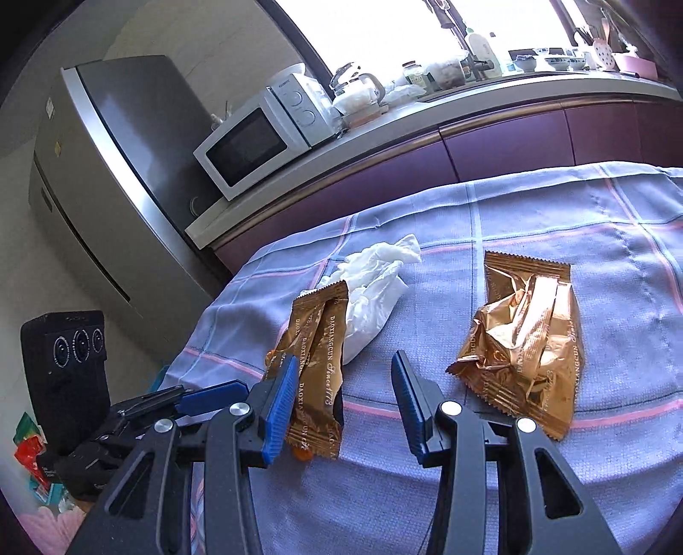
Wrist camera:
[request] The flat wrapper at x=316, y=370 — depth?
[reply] 146 millimetres
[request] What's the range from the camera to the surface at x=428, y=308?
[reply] 186 millimetres
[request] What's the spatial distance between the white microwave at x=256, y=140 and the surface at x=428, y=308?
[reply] 783 millimetres
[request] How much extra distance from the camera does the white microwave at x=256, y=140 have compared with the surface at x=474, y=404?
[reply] 568 millimetres
